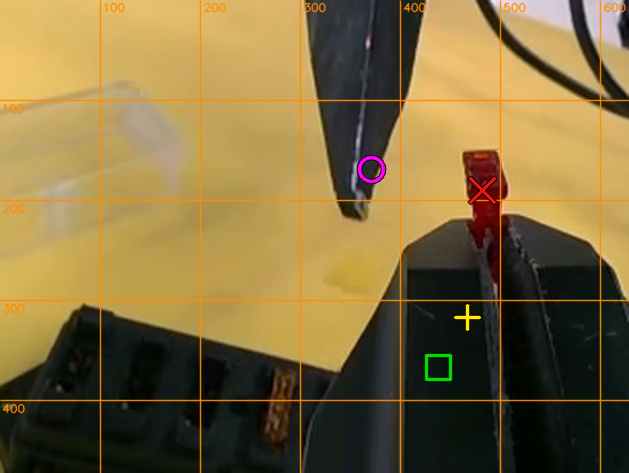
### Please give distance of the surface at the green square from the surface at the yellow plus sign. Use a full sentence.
The estimated distance from the surface at the yellow plus sign to the surface at the green square is 7 mm.

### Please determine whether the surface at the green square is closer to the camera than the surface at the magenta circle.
Yes.

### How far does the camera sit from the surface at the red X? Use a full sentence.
The surface at the red X lies at roughly 94 mm from the camera.

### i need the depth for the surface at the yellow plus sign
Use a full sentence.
In camera coordinates, the surface at the yellow plus sign has a depth of 71 mm.

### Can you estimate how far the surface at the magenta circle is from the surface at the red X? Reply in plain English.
Straight-line distance, the surface at the red X to the surface at the magenta circle: 23 mm.

